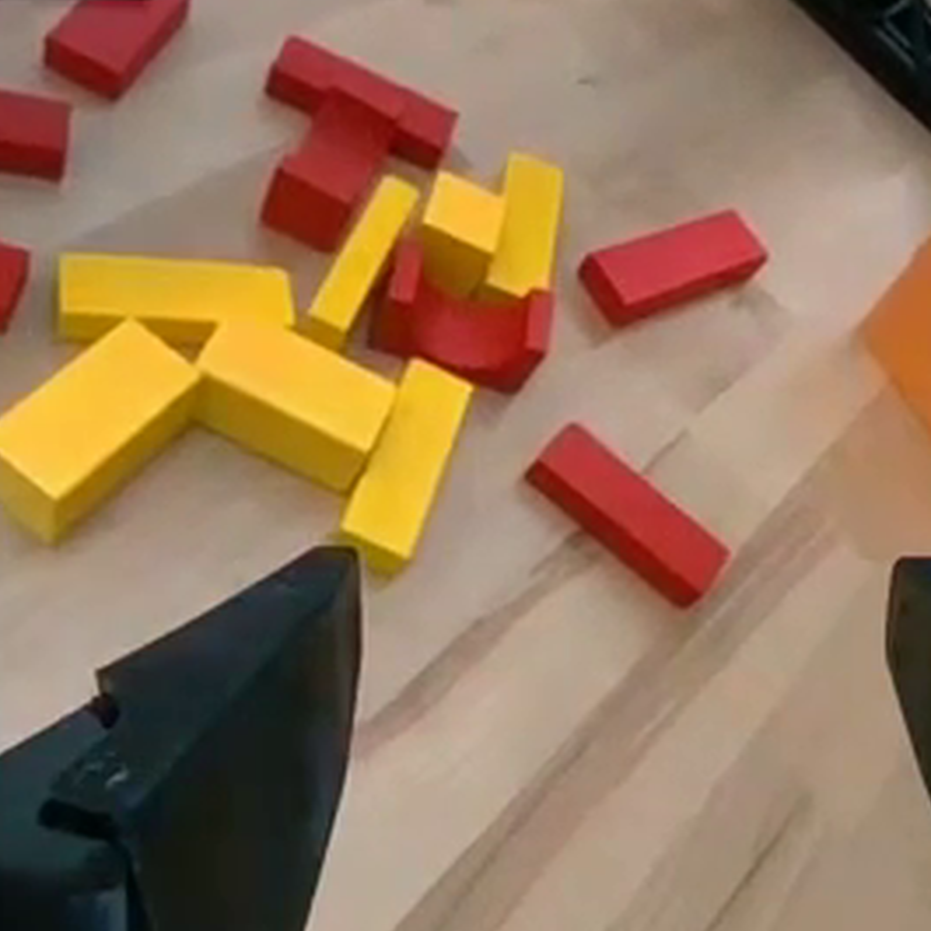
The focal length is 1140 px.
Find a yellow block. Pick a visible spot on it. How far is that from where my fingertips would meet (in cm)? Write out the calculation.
Where the fingertips would meet: pixel (622, 615), depth ≈ 11.0 cm
Yellow block: pixel (75, 439), depth ≈ 32.0 cm
Ahead = object depth - fingertip depth = 32.0 - 11.0 = 21.0 cm
Right of the fingertips ≈ -13.5 cm
Down from the fingertips ≈ -1.3 cm
Straight-line distance = √(ahead² + right² + down²) = √(21.0² + (-13.5)² + (-1.3)²) = 25.0 cm
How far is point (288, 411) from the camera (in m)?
0.351
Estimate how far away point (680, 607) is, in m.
0.405
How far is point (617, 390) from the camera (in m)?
0.448
